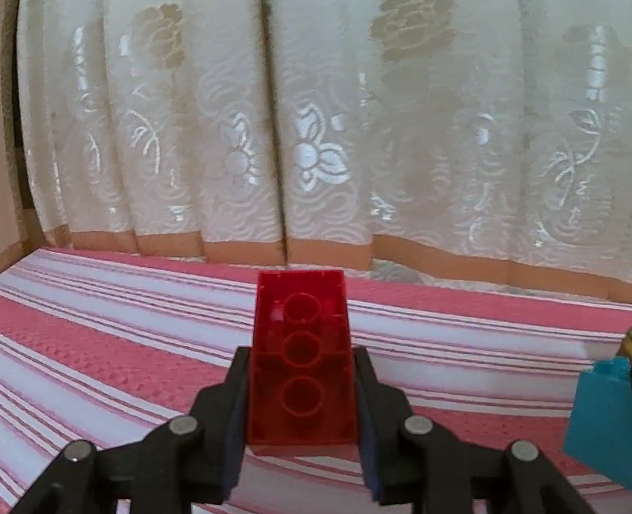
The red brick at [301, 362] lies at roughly 11 centimetres from the camera.
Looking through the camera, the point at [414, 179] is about 34 centimetres away.
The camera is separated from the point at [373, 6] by 29 centimetres.
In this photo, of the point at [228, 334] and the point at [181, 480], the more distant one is the point at [228, 334].
